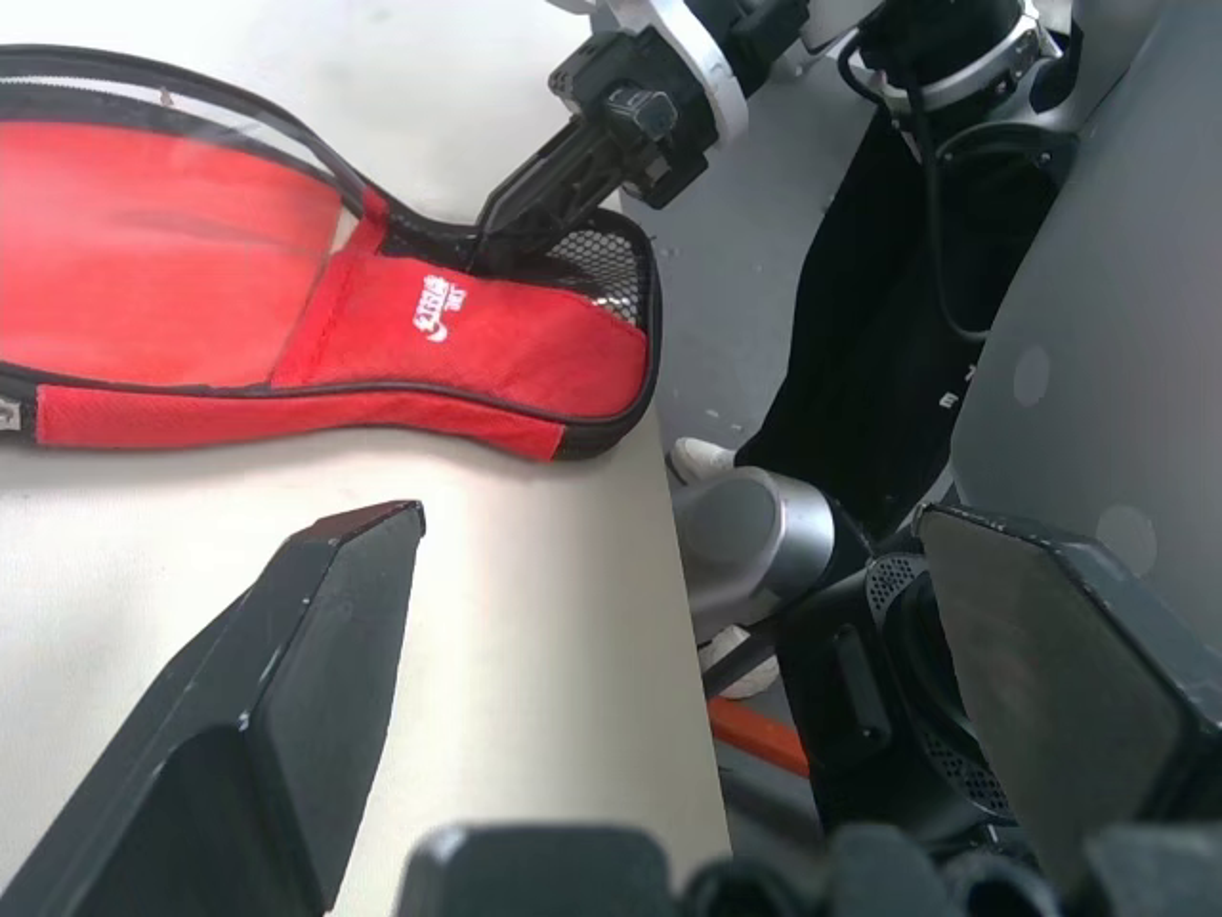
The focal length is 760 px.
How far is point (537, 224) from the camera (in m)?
0.276
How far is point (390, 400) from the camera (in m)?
0.222
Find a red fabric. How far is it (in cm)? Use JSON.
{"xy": [90, 419], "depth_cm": 18.8}
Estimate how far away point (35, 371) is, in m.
0.183
